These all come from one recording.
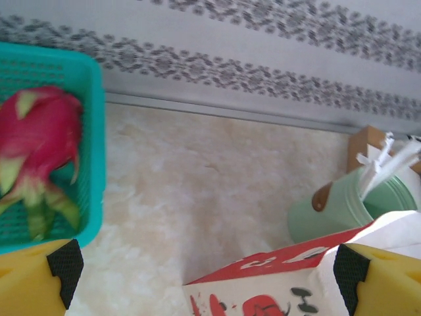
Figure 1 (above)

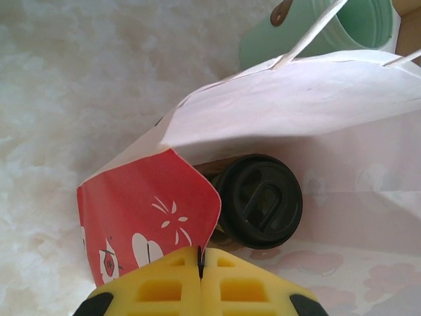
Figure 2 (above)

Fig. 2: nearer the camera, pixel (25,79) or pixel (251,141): Pixel (251,141).
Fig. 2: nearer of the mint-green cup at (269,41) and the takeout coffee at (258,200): The takeout coffee.
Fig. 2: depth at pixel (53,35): 30.3 cm.
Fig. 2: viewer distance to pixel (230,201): 24.6 cm.
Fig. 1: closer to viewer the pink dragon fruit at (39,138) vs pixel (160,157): The pink dragon fruit at (39,138).
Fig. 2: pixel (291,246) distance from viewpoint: 27.1 cm.
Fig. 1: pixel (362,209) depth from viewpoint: 32.4 cm.
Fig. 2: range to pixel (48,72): 29.8 cm.
